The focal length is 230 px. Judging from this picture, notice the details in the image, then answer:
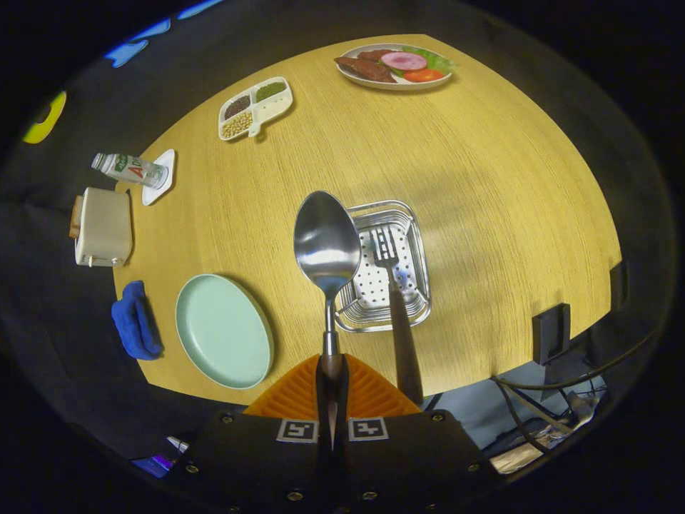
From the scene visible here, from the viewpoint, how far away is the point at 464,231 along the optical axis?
242mm

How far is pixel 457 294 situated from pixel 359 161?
22.6 cm

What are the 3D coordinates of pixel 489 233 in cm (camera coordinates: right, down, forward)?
(17.6, -3.2, 23.4)

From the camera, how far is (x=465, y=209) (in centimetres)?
24.4

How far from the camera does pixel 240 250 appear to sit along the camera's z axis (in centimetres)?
31.3

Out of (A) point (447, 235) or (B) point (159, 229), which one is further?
(B) point (159, 229)

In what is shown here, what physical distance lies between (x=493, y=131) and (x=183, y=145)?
64.3 centimetres

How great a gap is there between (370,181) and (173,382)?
2.079 feet

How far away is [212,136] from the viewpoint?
0.36 m

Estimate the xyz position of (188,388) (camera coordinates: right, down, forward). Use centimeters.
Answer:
(-33.9, 33.4, 33.3)

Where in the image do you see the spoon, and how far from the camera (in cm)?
(327, 246), 13.9 cm

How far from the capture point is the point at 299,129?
1.013 feet

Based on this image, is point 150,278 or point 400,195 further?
point 150,278

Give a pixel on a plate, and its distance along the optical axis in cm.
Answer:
[222,330], 30.7 cm

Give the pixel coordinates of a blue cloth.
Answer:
(134, 320)

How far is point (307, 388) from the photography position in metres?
0.10

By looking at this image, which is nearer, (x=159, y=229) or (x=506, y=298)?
(x=506, y=298)

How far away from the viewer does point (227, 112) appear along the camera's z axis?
0.35m

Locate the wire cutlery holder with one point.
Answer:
(379, 274)

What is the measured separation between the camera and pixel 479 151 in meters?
0.24

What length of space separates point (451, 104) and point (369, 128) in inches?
6.10
